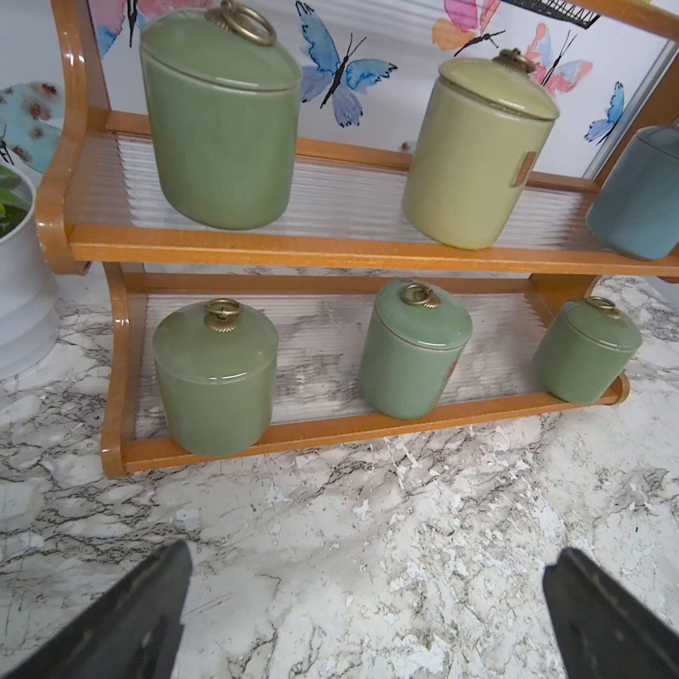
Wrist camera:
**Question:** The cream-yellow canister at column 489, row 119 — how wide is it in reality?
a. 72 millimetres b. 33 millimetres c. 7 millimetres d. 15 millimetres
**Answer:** a.

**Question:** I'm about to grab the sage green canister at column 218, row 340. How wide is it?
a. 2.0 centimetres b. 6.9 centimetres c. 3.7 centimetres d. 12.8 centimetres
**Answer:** b.

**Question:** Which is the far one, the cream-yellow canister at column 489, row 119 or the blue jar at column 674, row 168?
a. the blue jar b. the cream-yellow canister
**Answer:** a.

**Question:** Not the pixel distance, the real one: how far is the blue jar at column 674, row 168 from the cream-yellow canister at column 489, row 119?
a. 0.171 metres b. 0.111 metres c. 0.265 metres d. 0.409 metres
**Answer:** a.

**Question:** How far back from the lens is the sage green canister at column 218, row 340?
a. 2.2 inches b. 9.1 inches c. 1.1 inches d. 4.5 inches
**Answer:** b.

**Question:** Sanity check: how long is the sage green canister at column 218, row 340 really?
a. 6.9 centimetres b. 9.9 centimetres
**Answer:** b.

